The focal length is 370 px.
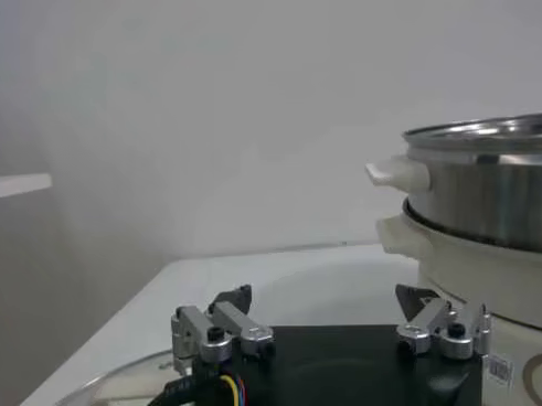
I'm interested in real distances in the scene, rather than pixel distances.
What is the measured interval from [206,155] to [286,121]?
16.4 centimetres

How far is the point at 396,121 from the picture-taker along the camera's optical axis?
2.099ft

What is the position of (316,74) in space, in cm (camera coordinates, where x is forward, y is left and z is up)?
(64.2, -8.1, 22.7)

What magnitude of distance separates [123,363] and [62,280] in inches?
18.96

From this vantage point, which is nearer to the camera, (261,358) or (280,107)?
(261,358)

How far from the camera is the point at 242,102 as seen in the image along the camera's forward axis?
2.208 ft

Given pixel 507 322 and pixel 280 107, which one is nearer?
pixel 507 322

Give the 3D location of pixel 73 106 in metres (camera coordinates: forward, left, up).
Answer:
(0.722, 0.371, 0.182)

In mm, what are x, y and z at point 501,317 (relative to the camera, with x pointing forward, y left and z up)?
(239, -161, -80)

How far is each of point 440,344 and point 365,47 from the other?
58.2cm

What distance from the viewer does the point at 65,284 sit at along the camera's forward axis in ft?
2.700

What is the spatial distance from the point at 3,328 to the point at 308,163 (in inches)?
31.11

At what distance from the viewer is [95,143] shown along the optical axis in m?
0.734

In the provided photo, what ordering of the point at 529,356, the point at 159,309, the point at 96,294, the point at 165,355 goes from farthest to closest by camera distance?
the point at 96,294 > the point at 159,309 > the point at 165,355 > the point at 529,356

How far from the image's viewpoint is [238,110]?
67.8 cm

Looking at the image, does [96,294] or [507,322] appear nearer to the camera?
[507,322]

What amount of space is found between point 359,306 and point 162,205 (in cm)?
45.0

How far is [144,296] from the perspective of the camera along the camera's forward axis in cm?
61.0

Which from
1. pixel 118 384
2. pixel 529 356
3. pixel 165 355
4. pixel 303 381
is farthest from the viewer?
pixel 165 355

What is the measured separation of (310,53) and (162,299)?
1.572 feet

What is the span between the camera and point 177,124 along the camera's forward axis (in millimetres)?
701

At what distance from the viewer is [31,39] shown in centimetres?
70.3

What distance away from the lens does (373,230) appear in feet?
2.272
